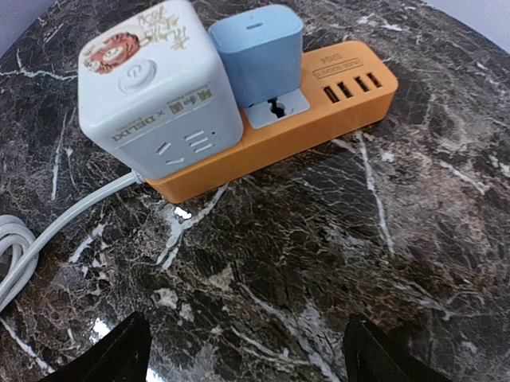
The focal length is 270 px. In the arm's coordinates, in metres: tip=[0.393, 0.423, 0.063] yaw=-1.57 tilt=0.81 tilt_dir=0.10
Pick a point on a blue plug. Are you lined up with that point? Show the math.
Blue plug: at (259, 56)
Where the gripper would land if lowered vertically: (257, 317)
Offset right in the image ≈ 0.007 m
Offset up in the image ≈ 0.112 m
Image right, in the arm's axes = (cos(yaw), sin(yaw)) = (cos(-1.57), sin(-1.57)) = (0.001, -1.000)
Image up, in the arm's axes = (-sin(yaw), cos(yaw)) = (1.000, 0.001)
Move = offset right * image right + offset up * image up = 0.007 * (0.001, -1.000) + 0.112 * (1.000, 0.001) = (0.112, -0.007) m
Target = tip + move = (0.393, 0.423) + (0.112, -0.007) = (0.505, 0.416) m
Distance to move = sqrt(0.112^2 + (-0.007)^2) = 0.112 m
Lined up (within 0.02 m)? 0.112 >= 0.02, so no
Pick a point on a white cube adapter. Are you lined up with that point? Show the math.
White cube adapter: at (156, 95)
Where the gripper would land if lowered vertically: (257, 317)
Offset right in the image ≈ -0.025 m
Offset up in the image ≈ 0.074 m
Image right, in the arm's axes = (cos(yaw), sin(yaw)) = (cos(-1.57), sin(-1.57)) = (0.001, -1.000)
Image up, in the arm's axes = (-sin(yaw), cos(yaw)) = (1.000, 0.001)
Move = offset right * image right + offset up * image up = -0.025 * (0.001, -1.000) + 0.074 * (1.000, 0.001) = (0.074, 0.025) m
Target = tip + move = (0.393, 0.423) + (0.074, 0.025) = (0.467, 0.448) m
Distance to move = sqrt(0.074^2 + 0.025^2) = 0.078 m
Lined up (within 0.02 m)? 0.078 >= 0.02, so no
